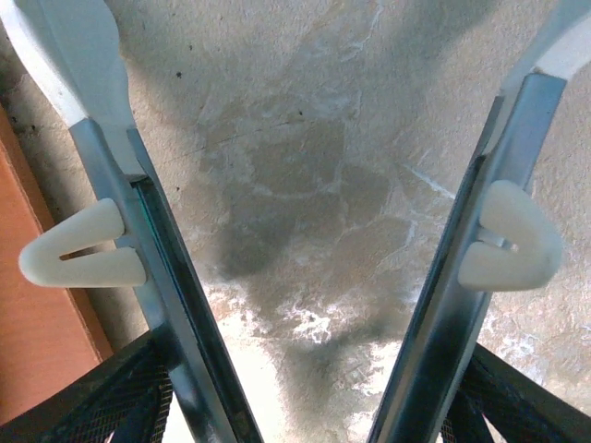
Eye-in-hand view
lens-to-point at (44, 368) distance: 0.120 m.
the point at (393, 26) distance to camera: 0.101 m.
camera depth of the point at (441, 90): 0.104 m.
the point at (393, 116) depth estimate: 0.105 m.
